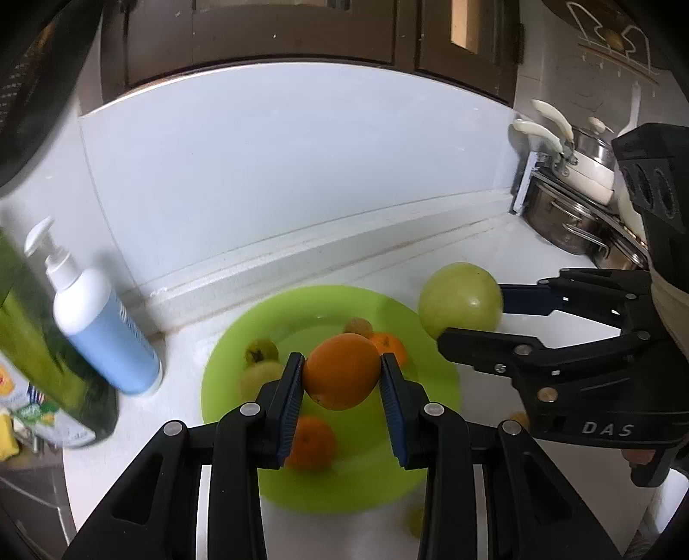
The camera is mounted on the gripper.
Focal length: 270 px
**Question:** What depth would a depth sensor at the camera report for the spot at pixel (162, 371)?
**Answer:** 22.0 centimeters

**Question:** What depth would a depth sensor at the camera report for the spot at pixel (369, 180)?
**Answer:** 30.1 centimeters

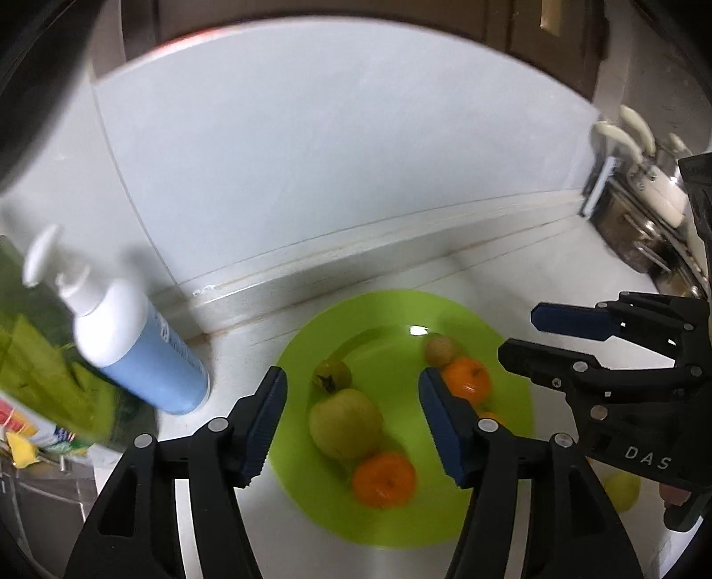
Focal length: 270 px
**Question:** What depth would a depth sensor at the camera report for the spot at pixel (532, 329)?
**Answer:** 25.5 centimeters

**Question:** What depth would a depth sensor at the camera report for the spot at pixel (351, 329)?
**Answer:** 23.9 centimeters

